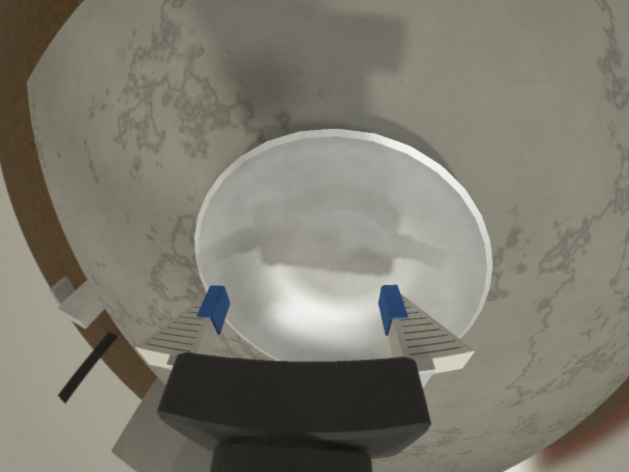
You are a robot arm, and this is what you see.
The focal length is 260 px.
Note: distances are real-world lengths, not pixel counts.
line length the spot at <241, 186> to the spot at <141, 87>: 12.4 cm
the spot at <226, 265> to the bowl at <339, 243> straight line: 7.6 cm
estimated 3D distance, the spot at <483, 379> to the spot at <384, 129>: 27.5 cm
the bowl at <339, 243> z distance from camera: 16.2 cm
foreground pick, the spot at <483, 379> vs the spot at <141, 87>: the spot at <141, 87>
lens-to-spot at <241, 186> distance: 13.2 cm
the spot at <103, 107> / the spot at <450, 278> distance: 30.3 cm
